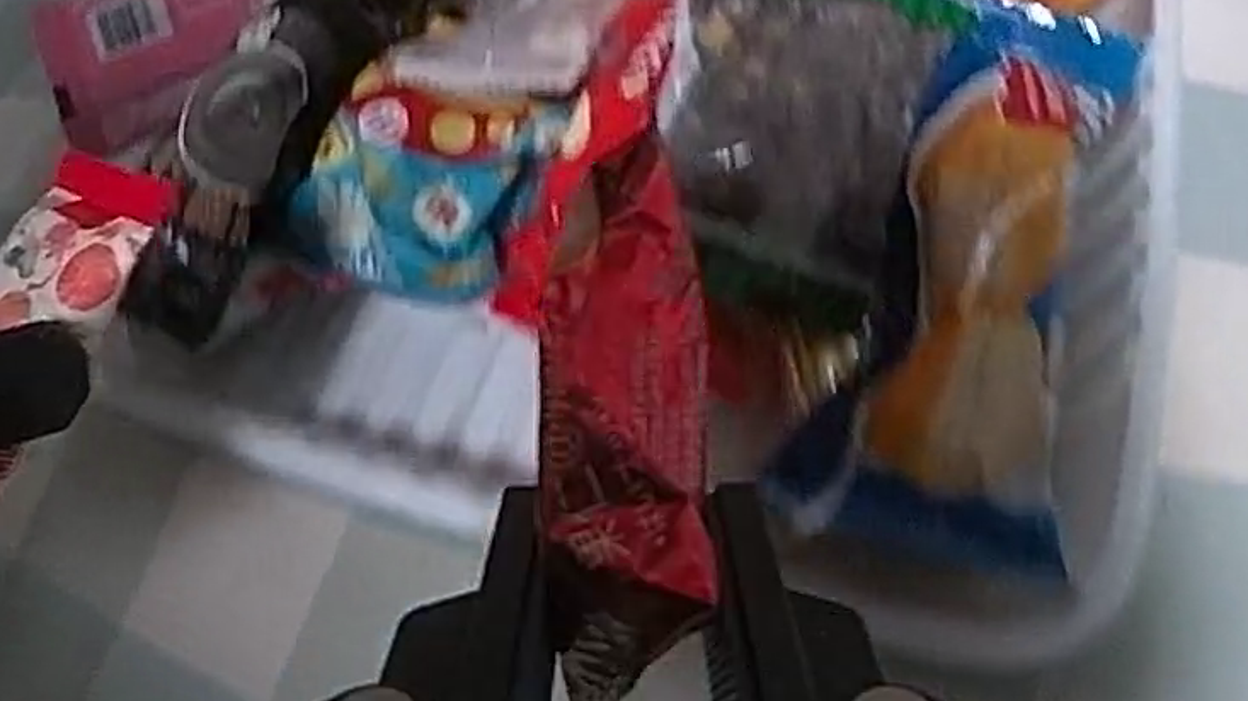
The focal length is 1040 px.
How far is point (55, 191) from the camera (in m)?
0.177
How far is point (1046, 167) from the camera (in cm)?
18.3
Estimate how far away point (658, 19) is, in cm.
22.2
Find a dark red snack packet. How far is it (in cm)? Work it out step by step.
Pixel: (624, 312)
Edge pixels: (540, 448), (705, 441)
Size in the image = √((705 - 540)² + (448 - 441)²) = 165 px
Physical size ≈ 1.7 cm
Depth = focal length × physical size / size in the image = 1040 × 1.7 / 165 = 10.7 cm
